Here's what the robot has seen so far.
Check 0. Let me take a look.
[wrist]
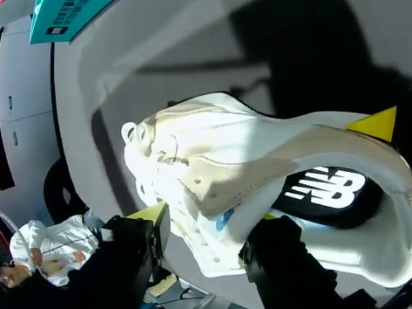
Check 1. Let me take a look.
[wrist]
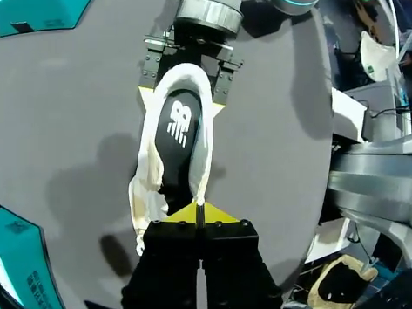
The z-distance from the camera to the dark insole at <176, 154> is 254 mm.
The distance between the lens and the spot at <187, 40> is 194 mm.
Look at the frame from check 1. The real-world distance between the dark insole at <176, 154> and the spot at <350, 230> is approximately 1077 mm.
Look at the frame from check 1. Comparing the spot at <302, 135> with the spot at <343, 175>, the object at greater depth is the spot at <343, 175>.
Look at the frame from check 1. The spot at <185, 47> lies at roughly 203 mm from the camera.
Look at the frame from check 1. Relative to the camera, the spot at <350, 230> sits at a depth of 740 mm.
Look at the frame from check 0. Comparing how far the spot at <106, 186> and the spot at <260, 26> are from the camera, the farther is the spot at <106, 186>.
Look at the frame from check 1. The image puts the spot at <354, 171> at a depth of 536 mm.
